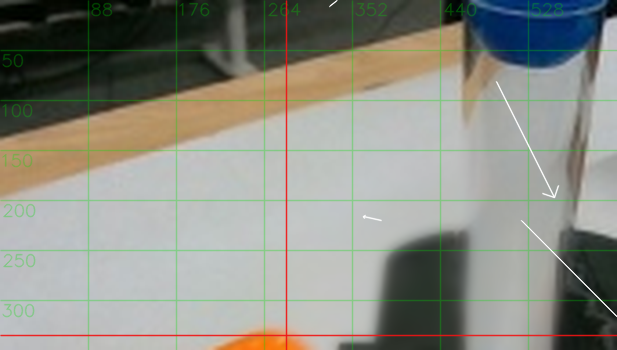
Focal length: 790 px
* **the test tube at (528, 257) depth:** 7.8 cm
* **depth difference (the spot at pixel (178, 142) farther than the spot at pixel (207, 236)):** 12.0 cm
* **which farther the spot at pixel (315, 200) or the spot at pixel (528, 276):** the spot at pixel (315, 200)
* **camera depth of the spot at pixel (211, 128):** 53.2 cm
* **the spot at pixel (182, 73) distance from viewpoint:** 203.6 cm
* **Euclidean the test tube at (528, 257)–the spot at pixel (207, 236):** 32.4 cm
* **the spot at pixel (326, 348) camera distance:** 32.4 cm
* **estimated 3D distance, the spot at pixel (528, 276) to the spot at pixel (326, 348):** 25.3 cm
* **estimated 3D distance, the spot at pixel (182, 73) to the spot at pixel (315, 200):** 166.3 cm
